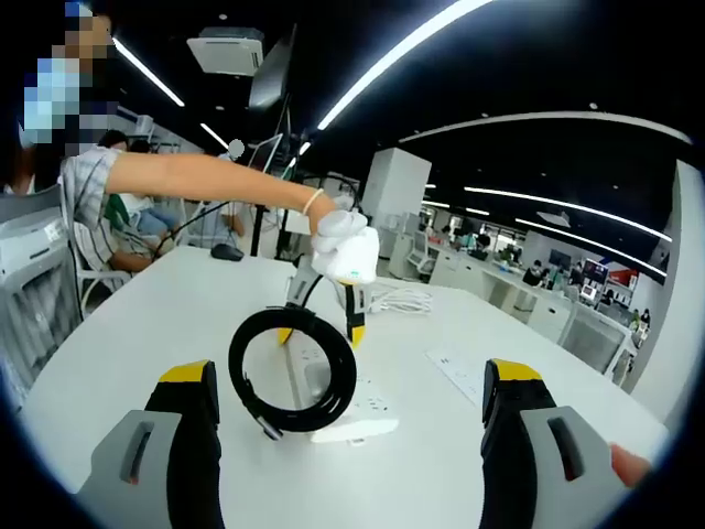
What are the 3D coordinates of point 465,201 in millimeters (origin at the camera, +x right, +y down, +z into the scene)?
(2792, -1535, 5009)

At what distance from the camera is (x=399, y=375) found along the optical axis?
1.068 ft

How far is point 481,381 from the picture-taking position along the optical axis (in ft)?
1.099

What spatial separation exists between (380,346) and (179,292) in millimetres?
397

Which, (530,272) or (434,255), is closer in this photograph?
(530,272)

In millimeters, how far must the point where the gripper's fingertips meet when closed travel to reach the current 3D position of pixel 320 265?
141

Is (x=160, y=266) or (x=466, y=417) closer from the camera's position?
(x=466, y=417)

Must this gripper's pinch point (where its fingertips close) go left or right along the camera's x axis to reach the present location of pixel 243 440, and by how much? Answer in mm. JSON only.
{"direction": "left", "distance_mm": 110}

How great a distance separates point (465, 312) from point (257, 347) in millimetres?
678

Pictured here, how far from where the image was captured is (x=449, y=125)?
9.469 ft

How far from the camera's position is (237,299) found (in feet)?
1.373

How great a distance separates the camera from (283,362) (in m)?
0.292

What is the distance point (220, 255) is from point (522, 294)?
10.319ft

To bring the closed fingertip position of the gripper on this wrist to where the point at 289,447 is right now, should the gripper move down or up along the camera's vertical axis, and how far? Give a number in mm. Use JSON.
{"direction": "down", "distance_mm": 118}

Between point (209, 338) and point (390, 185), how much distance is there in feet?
15.568

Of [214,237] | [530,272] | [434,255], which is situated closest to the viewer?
[214,237]

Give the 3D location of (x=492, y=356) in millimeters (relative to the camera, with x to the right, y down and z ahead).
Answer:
(331, 213, 435)

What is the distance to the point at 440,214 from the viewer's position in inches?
201.32

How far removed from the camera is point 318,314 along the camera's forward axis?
0.461 meters

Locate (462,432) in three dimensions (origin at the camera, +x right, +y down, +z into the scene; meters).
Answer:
(0.144, 0.215, 0.215)

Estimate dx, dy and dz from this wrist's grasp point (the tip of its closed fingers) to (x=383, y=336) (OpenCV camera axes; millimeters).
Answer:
(55, 87, 313)

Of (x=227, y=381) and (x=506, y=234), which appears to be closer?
(x=227, y=381)

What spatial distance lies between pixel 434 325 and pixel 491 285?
2384 mm

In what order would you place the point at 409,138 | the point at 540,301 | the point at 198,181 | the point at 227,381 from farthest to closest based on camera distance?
the point at 409,138, the point at 540,301, the point at 198,181, the point at 227,381

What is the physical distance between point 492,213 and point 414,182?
2.067 m

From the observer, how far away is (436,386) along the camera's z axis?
31.2 cm

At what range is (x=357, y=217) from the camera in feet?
0.800
